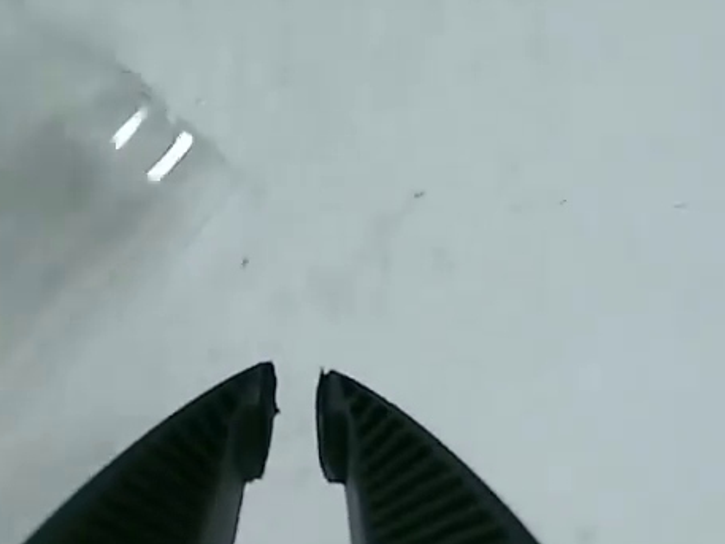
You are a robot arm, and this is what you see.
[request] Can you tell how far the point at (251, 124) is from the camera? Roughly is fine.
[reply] 18 cm
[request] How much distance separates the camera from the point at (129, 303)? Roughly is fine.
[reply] 17 cm
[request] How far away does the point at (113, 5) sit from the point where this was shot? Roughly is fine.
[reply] 17 cm
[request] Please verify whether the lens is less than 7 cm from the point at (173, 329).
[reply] no
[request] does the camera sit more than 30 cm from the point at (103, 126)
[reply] no
